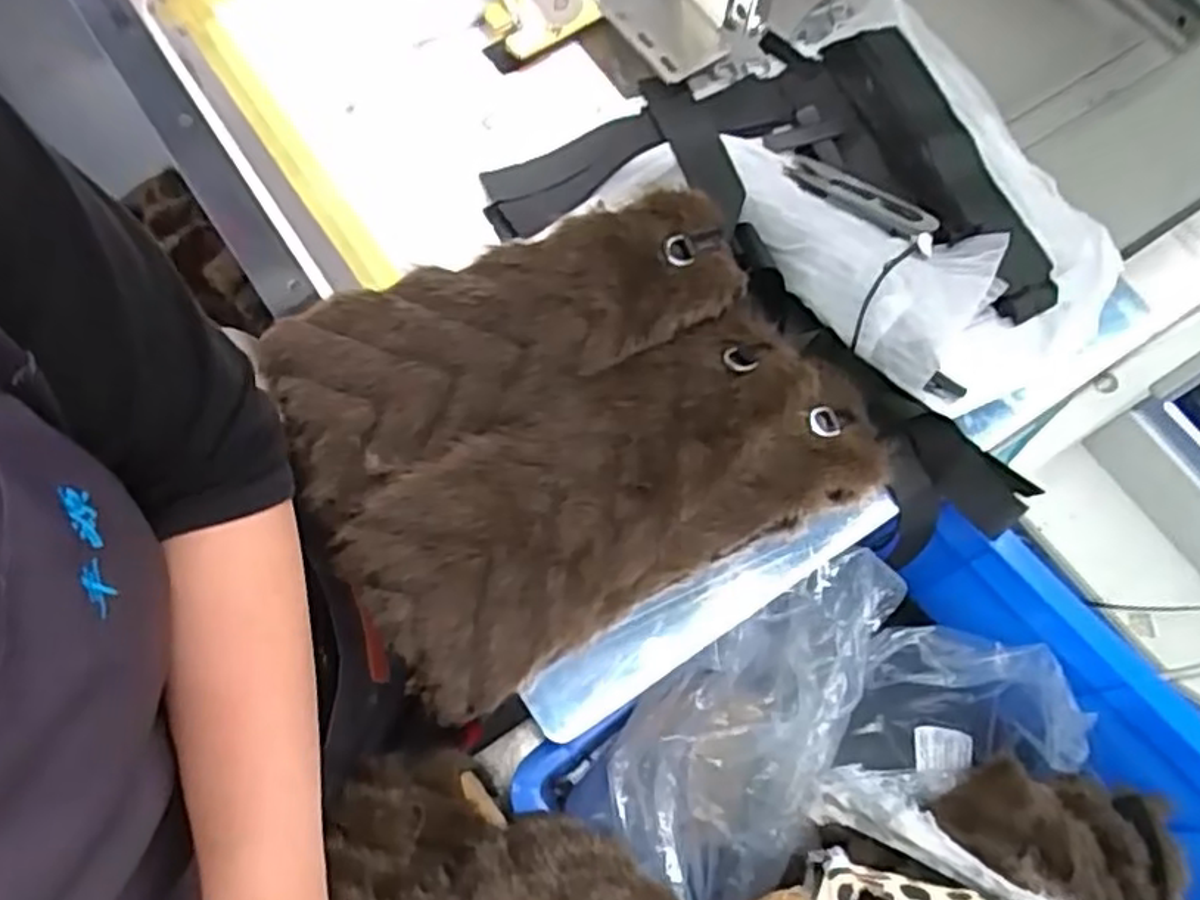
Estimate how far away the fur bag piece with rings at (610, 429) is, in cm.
47.1
